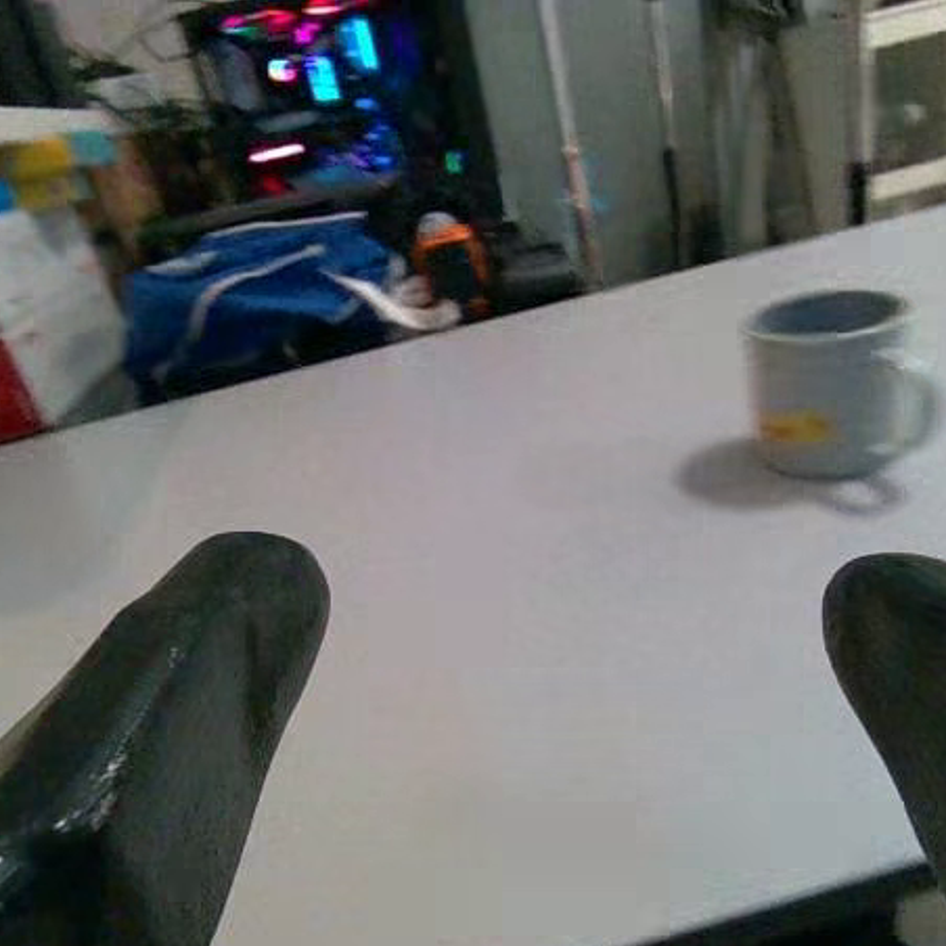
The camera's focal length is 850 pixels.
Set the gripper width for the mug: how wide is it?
Around 86 mm
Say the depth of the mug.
Around 386 mm
